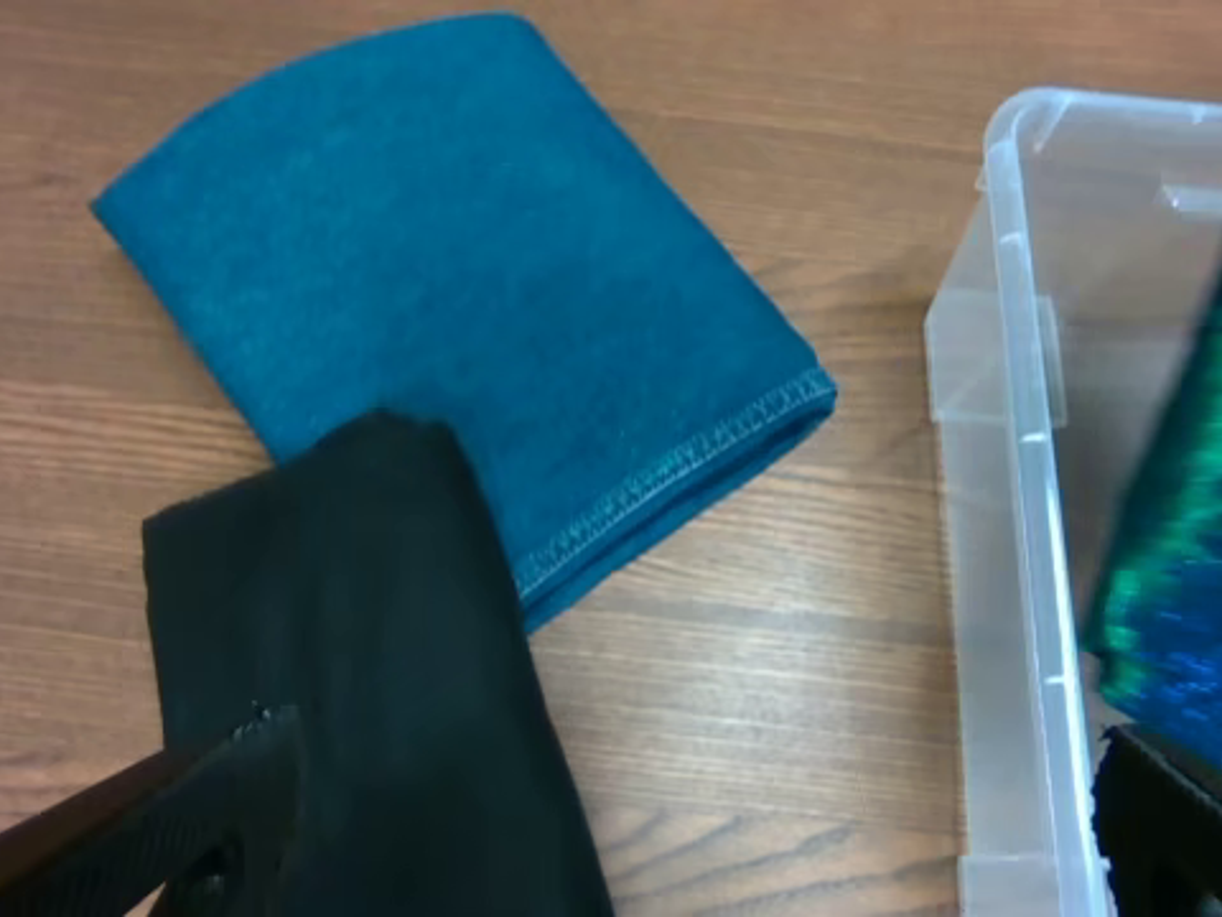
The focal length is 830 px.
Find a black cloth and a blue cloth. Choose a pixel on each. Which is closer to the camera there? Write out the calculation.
Black cloth: pixel (332, 594), depth ≈ 30.4 cm
Blue cloth: pixel (418, 250), depth ≈ 38.0 cm
Depths: 30.4 < 38.0
Answer: black cloth
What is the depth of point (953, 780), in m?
0.37
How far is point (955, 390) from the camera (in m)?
0.39
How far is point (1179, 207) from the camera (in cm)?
36.6
